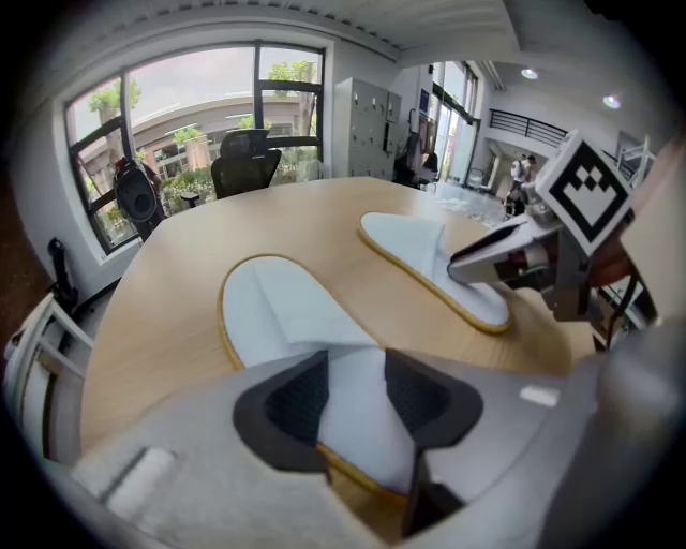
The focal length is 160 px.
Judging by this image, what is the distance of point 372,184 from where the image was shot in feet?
2.102

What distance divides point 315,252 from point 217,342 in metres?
0.155

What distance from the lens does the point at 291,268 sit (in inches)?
5.89

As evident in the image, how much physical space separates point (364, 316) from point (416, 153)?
3293 mm

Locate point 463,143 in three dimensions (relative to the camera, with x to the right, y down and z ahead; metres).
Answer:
(3.560, -4.018, 3.575)

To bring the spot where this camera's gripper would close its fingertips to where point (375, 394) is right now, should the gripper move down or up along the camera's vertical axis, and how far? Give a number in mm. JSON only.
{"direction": "down", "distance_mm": 25}

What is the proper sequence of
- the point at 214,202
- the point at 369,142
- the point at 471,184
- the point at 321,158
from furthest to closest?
1. the point at 471,184
2. the point at 321,158
3. the point at 369,142
4. the point at 214,202

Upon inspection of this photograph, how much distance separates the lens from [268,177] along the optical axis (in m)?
0.976

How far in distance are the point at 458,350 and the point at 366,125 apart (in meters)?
2.393

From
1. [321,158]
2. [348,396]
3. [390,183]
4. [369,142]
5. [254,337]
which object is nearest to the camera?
[348,396]

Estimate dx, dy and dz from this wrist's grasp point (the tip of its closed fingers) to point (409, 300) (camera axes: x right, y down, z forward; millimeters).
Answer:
(53, -23, 46)

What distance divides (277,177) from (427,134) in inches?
104.42

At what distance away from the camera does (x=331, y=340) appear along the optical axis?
0.108 metres

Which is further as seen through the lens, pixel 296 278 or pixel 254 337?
pixel 296 278

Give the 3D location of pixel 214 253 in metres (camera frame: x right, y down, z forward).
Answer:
(-0.218, -0.028, 0.214)

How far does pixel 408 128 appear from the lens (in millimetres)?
2142

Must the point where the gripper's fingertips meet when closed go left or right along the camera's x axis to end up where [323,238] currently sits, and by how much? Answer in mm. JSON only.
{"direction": "left", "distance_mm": 50}

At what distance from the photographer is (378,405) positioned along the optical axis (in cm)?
8.0

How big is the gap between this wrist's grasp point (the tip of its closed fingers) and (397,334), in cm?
3.5

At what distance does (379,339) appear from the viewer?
0.126 metres

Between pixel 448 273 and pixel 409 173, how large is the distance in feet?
10.514

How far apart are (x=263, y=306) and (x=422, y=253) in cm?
20.0

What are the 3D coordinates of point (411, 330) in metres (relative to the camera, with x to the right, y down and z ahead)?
(0.053, 0.052, 0.128)

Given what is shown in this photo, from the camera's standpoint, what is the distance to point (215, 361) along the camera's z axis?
3.62 inches

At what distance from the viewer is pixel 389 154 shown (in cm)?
203.3

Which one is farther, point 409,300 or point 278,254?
point 278,254

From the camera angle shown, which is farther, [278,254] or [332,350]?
[278,254]
